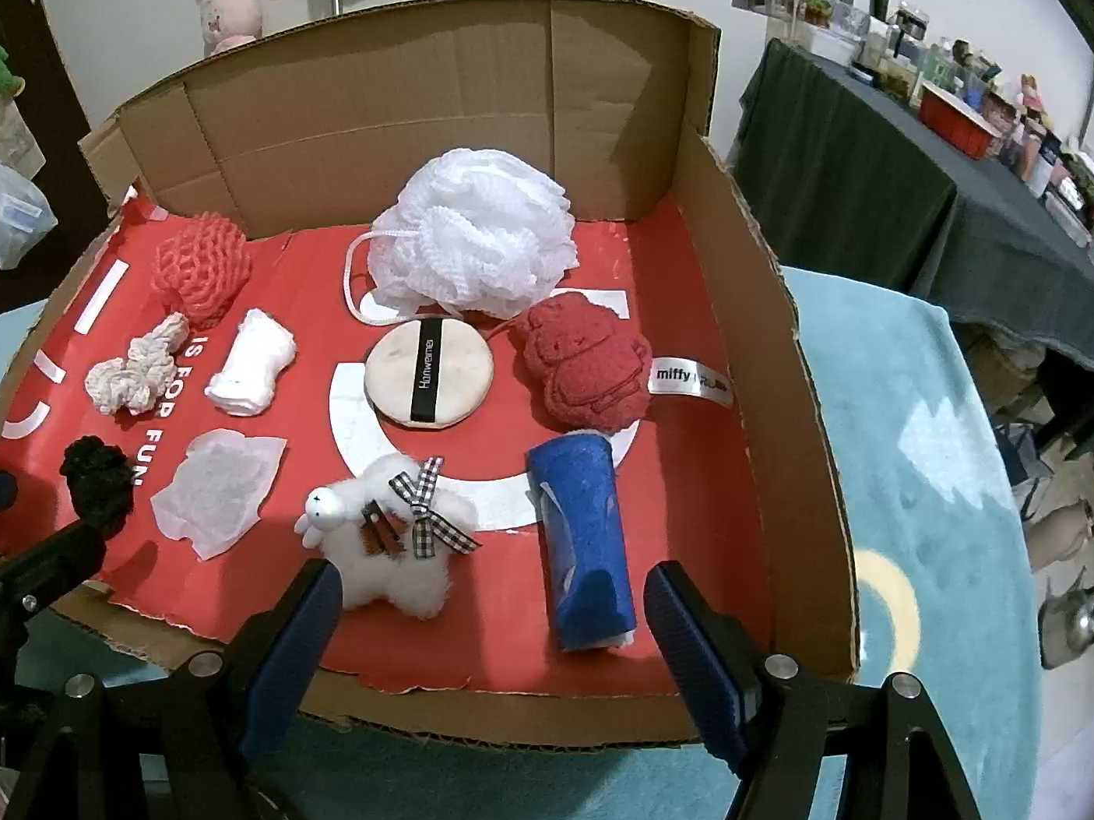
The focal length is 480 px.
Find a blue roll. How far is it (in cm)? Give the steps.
Pixel: (569, 468)
Endpoints: (546, 546), (623, 535)
Apparent span = sqrt((623 - 546)**2 + (546 - 535)**2) = 78 px
Actual span ~ 2.5 cm
Distance = focal length * actual span / apparent span = 480 * 2.5 / 78 = 15.4 cm
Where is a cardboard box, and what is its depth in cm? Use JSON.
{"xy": [305, 127], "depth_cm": 21.6}
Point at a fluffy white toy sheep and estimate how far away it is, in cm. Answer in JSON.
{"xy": [413, 584], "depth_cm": 15.0}
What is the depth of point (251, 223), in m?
0.275
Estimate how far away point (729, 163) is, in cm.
92.5
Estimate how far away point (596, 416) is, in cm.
16.8
